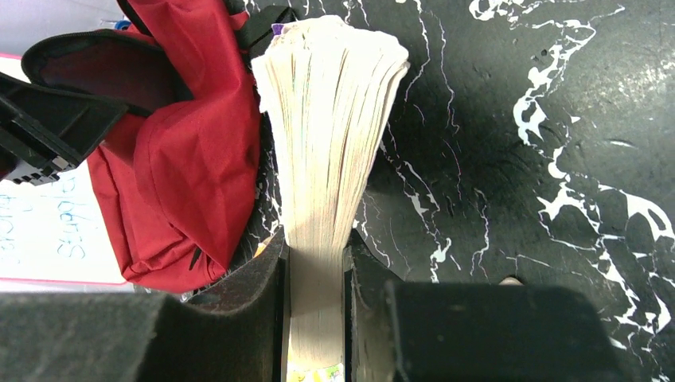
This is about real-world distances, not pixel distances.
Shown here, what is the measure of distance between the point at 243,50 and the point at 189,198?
6.14 inches

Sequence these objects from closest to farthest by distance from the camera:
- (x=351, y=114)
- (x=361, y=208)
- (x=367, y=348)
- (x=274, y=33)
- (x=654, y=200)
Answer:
(x=367, y=348) → (x=351, y=114) → (x=654, y=200) → (x=361, y=208) → (x=274, y=33)

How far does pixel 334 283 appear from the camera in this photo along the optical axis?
0.122 metres

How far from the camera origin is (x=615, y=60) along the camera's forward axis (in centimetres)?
16.8

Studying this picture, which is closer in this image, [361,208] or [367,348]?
[367,348]

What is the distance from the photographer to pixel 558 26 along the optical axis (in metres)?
0.182

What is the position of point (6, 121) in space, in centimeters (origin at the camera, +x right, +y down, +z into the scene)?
(-23.2, -5.1, 24.0)

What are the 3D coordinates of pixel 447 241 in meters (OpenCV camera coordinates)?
(0.077, 0.033, 0.241)

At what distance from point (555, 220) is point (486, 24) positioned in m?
0.123

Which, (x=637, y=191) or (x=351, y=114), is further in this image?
(x=637, y=191)

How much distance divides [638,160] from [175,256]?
1.657ft

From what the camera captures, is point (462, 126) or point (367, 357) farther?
point (462, 126)

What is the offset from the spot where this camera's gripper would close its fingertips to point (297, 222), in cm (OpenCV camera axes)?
(-0.5, -0.9, -3.8)

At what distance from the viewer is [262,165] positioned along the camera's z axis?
1.212 ft

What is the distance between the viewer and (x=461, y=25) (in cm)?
21.6

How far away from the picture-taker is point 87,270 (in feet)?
2.225

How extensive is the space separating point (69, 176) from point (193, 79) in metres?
0.408

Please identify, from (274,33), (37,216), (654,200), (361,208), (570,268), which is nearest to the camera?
(654,200)

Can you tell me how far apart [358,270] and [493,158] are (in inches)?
6.13

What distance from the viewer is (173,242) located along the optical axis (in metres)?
0.477

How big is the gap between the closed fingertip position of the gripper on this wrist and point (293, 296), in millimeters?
33

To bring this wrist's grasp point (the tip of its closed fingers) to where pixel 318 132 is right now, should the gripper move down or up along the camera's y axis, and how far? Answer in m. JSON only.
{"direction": "up", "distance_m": 0.035}

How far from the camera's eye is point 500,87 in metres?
0.205

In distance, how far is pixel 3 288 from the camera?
26.19 inches

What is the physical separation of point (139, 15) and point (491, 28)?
0.366 m

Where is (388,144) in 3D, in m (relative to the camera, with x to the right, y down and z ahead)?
(0.039, -0.038, 0.264)

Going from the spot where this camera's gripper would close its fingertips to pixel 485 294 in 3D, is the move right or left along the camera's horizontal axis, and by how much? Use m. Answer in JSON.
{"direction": "right", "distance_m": 0.022}
